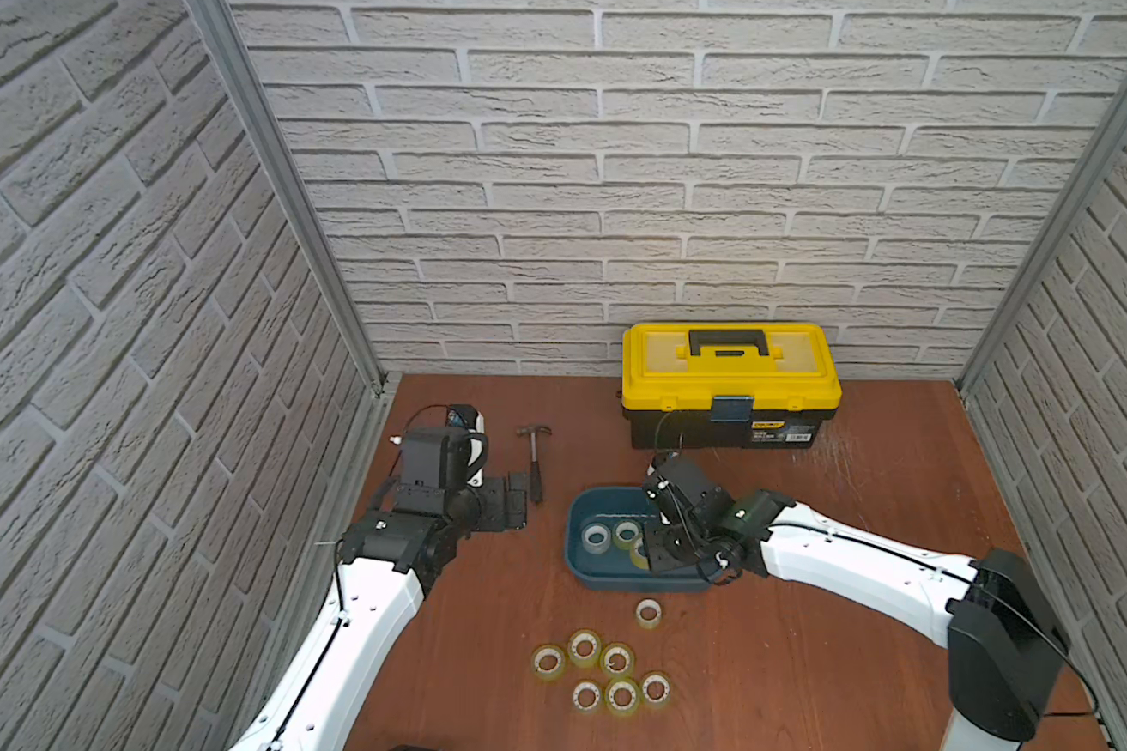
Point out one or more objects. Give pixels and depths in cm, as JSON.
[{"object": "yellow tape roll seven", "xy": [585, 695], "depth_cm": 84.8}, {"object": "yellow tape roll two", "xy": [547, 662], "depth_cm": 87.5}, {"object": "yellow tape roll three", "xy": [585, 646], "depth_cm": 88.9}, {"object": "grey claw hammer", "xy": [530, 431], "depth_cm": 112.9}, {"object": "yellow black toolbox", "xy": [684, 384], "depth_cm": 100.5}]
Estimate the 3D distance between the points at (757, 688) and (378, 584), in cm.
56.6
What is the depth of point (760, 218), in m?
1.003
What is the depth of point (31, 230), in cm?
55.0
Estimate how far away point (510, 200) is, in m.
0.979
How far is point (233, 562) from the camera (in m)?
0.843
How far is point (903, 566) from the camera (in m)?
0.517
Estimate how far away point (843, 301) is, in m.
1.130
